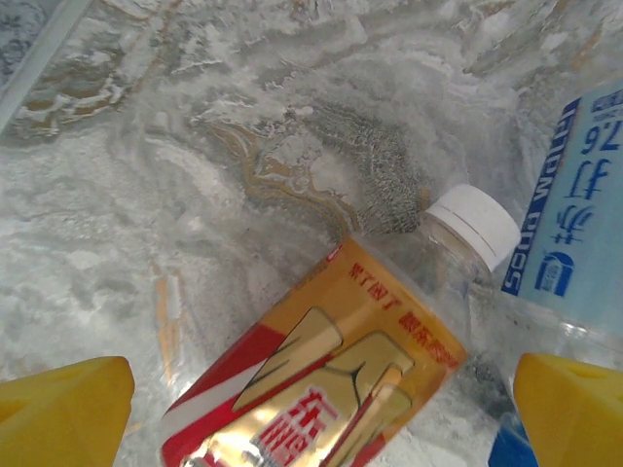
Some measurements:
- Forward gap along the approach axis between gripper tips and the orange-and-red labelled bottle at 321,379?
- around 11 millimetres
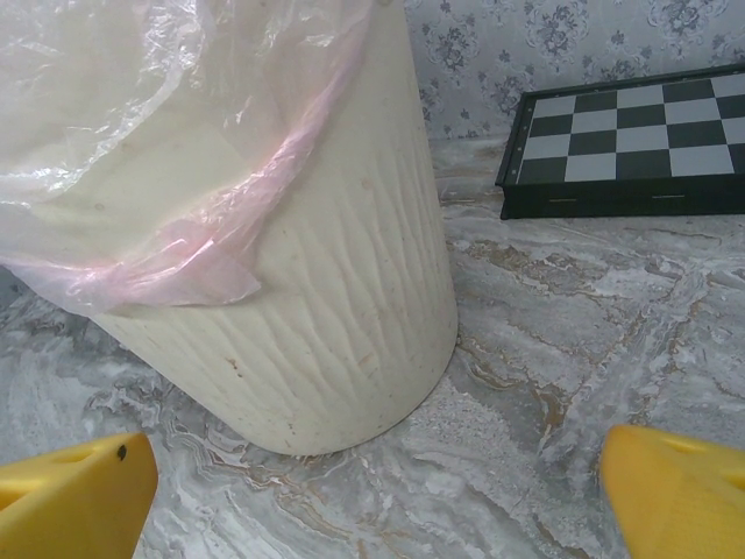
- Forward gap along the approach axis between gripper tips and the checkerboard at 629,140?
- around 349 millimetres
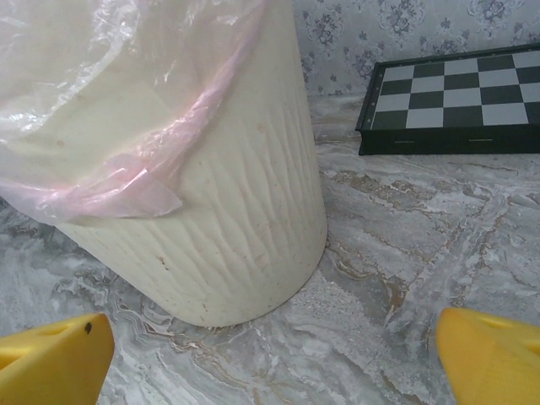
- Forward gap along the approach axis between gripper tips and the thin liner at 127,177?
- around 79 millimetres
